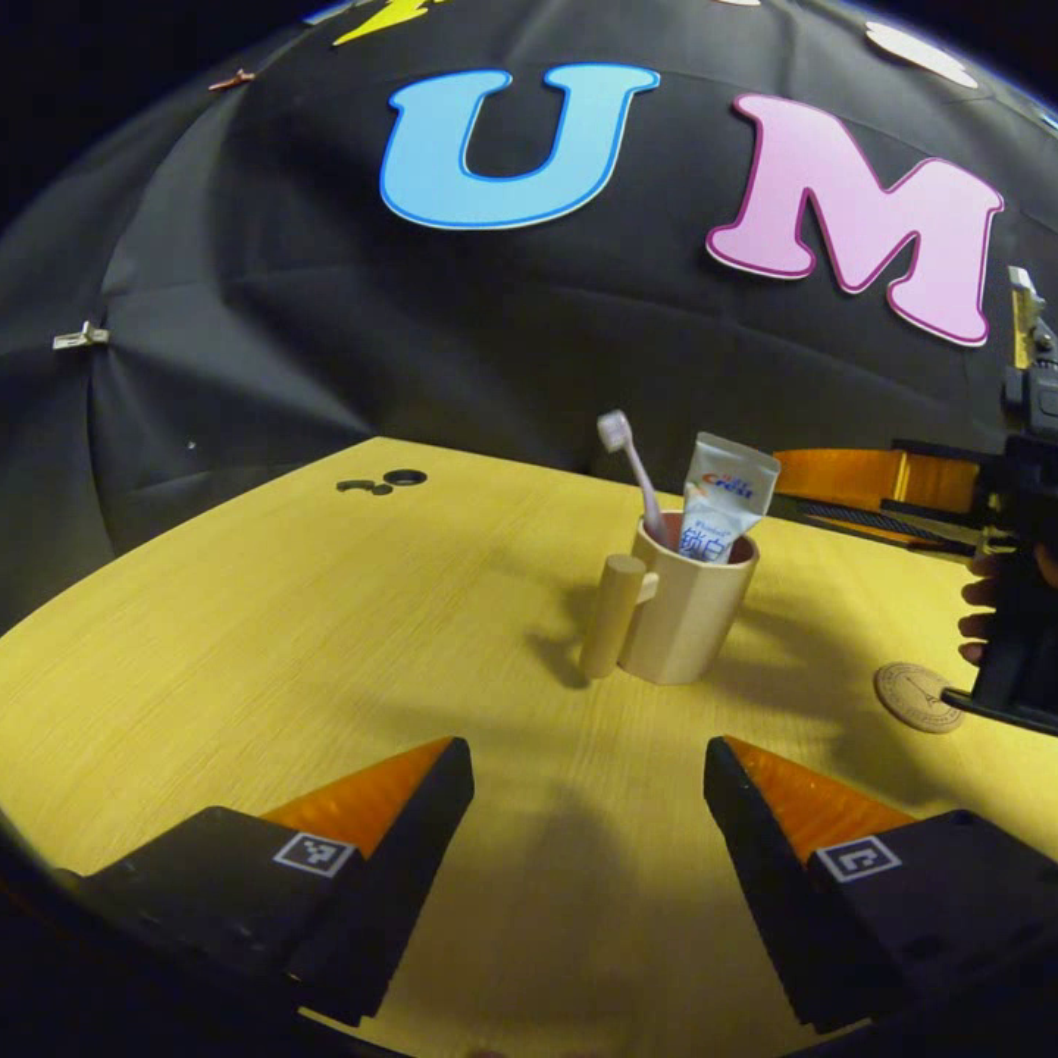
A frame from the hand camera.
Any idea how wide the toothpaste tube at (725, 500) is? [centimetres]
4.5 centimetres
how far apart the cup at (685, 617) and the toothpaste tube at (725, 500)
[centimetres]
7.8 centimetres
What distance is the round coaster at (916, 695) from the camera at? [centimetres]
28.3 centimetres
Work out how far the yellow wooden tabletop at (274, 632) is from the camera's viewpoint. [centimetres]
25.4 centimetres
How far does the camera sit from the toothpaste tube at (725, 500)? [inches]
9.5 inches
